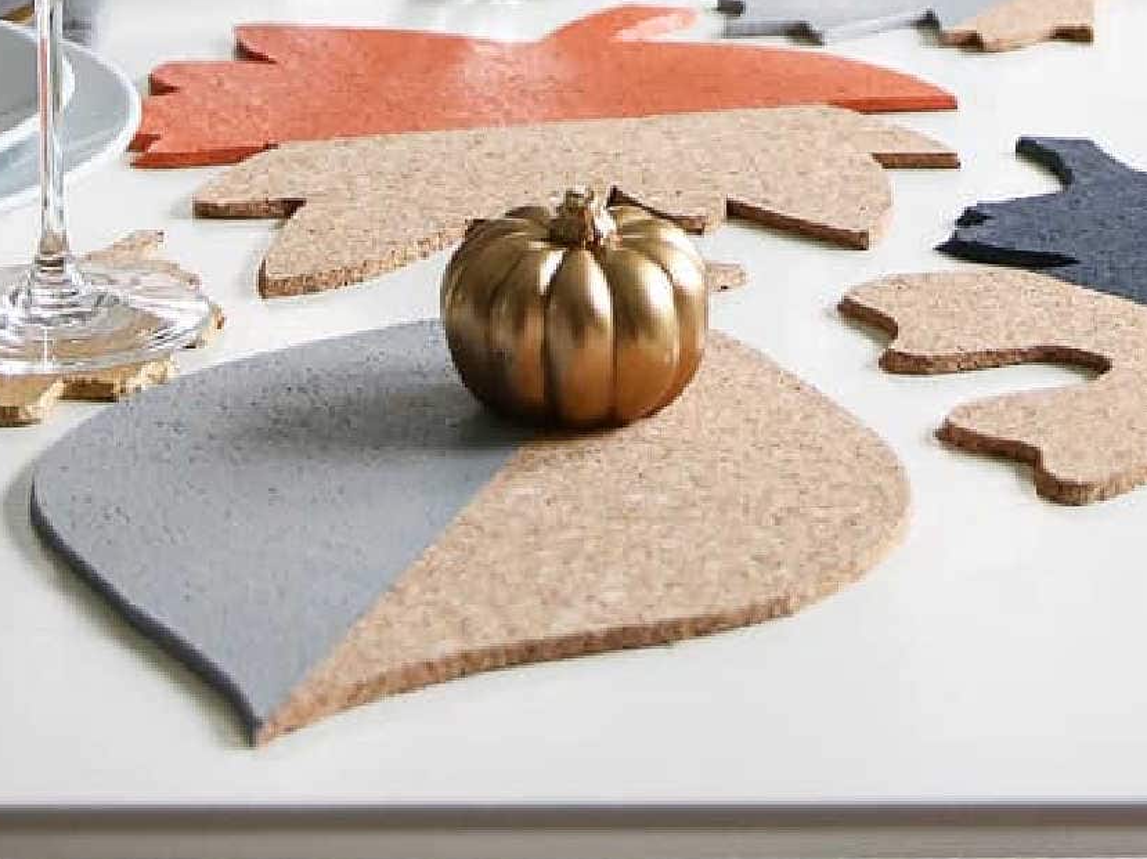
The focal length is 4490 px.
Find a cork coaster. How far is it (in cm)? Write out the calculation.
Location: (451, 523)
Edges: (39, 529), (902, 502)
Size in the image = √((902 − 39)² + (529 − 502)²) = 863 px
Real size ≈ 19.8 cm
Depth = focal length × real size / size in the image = 4490 × 19.8 / 863 = 103.0 cm
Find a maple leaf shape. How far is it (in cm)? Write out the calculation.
Location: (486, 86)
Edges: (147, 100), (938, 86)
Size in the image = √((938 − 147)² + (100 − 86)²) = 791 px
Real size ≈ 24.1 cm
Depth = focal length × real size / size in the image = 4490 × 24.1 / 791 = 136.8 cm
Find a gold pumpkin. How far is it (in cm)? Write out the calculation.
Location: (577, 313)
Edges: (444, 313), (706, 313)
Size in the image = 706 − 444 = 262 px
Real size ≈ 6.2 cm
Depth = focal length × real size / size in the image = 4490 × 6.2 / 262 = 106.3 cm
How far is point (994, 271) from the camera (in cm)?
118.8
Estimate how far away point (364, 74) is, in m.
1.384
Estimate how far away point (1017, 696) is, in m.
0.960
